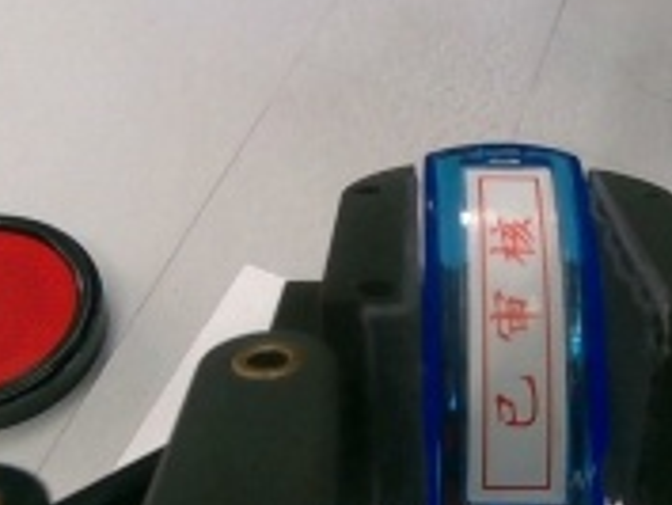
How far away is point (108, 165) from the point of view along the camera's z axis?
30.1 cm

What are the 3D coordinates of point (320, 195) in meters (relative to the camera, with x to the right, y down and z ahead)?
(-0.004, -0.020, 0.297)

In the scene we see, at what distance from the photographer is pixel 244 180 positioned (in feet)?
0.984

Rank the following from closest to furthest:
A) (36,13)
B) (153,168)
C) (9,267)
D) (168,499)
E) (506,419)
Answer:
(168,499)
(506,419)
(9,267)
(153,168)
(36,13)

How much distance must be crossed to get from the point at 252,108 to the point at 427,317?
0.791 ft

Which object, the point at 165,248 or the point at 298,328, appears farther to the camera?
the point at 165,248

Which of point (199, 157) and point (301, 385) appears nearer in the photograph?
point (301, 385)

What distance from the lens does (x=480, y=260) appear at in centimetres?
9.5

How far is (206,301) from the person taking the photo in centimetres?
26.8

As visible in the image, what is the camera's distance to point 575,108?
1.093 feet

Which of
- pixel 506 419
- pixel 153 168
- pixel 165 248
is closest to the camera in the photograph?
pixel 506 419

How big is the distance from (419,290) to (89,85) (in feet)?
0.863

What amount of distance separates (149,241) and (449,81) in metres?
0.138

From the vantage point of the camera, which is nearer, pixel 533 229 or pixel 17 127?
pixel 533 229

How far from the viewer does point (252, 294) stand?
270 millimetres

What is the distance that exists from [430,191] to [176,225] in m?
0.195

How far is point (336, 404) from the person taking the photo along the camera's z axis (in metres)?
0.074

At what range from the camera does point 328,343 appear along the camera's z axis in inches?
3.50

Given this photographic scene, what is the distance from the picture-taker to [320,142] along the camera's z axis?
1.028ft

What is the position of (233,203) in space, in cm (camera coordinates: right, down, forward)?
(-3.4, -1.6, 29.3)

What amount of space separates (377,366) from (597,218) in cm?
3.6

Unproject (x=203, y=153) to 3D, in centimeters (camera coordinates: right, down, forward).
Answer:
(-4.6, -3.5, 30.7)

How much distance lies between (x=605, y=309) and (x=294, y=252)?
0.192m
